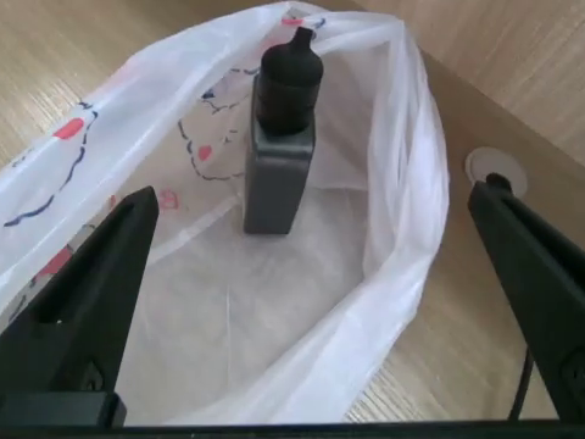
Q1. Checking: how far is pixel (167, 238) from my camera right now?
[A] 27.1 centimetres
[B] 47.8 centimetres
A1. [A] 27.1 centimetres

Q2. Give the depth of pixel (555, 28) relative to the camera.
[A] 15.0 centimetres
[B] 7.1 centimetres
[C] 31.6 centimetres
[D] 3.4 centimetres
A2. [C] 31.6 centimetres

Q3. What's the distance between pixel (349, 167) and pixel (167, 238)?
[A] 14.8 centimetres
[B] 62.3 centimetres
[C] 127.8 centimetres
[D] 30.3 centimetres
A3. [A] 14.8 centimetres

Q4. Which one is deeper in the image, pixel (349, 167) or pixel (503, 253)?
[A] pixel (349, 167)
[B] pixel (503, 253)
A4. [A] pixel (349, 167)

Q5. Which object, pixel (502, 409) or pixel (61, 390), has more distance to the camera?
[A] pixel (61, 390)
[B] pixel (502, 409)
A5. [B] pixel (502, 409)

